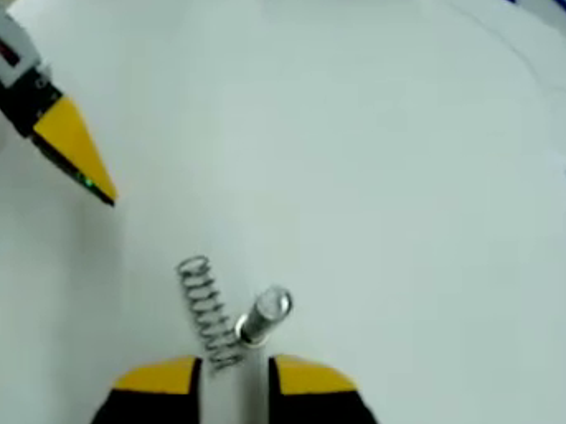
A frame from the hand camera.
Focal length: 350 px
- nearest to cam (the point at (197, 139)|the point at (75, 254)): the point at (75, 254)
- the point at (192, 157) distance to camera: 19.4 centimeters
- the point at (88, 273) distance from viewpoint: 14.9 centimeters
- measured depth of the point at (10, 155): 16.9 centimeters
- distance from camera to the point at (81, 261): 15.1 centimeters
- the point at (505, 124) depth value: 28.3 centimeters
